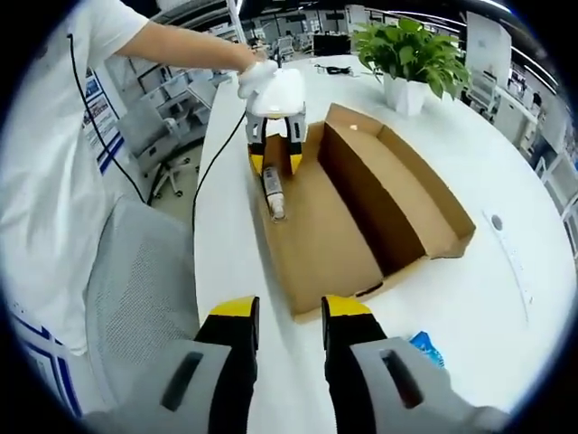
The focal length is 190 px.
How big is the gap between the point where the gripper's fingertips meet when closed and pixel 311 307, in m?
0.12

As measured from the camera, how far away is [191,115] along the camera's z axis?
6.422ft

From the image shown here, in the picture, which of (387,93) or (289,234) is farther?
(387,93)

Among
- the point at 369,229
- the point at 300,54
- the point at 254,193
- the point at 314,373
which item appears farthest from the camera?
the point at 300,54

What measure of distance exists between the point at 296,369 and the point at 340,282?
0.448 feet

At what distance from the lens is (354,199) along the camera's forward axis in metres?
0.30

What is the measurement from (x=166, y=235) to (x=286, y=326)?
25.7cm

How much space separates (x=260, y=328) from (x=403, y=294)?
0.21 metres

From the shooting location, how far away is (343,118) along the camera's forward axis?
33.6 centimetres

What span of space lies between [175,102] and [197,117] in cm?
44.5

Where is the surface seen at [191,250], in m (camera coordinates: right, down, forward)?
(-0.192, 0.073, 0.335)

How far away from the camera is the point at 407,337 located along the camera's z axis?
0.18 metres

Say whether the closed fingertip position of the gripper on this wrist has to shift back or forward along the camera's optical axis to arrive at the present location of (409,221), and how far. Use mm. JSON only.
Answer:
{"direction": "forward", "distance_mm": 57}

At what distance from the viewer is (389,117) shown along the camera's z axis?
463mm

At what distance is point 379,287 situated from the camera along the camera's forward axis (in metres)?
0.16

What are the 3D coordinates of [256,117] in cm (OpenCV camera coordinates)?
(-5.1, -14.7, 26.5)

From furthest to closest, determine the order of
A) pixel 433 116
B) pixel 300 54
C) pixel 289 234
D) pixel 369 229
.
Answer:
pixel 300 54, pixel 433 116, pixel 289 234, pixel 369 229

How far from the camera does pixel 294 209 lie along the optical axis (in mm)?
327

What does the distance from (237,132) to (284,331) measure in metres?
0.55

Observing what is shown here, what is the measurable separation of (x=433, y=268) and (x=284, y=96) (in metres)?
0.32

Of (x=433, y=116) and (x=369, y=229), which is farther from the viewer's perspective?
(x=433, y=116)

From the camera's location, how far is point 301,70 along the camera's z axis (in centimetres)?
92.3

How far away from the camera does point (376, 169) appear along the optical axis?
0.25 metres

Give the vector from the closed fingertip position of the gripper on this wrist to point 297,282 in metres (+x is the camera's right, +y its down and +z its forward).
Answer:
(-0.001, 0.041, 0.126)

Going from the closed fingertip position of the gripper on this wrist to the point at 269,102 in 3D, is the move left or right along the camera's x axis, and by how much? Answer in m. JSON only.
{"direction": "left", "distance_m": 0.035}

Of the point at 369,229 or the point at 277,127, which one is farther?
the point at 277,127

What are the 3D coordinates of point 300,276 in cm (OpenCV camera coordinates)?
(1.5, 8.8, 25.8)
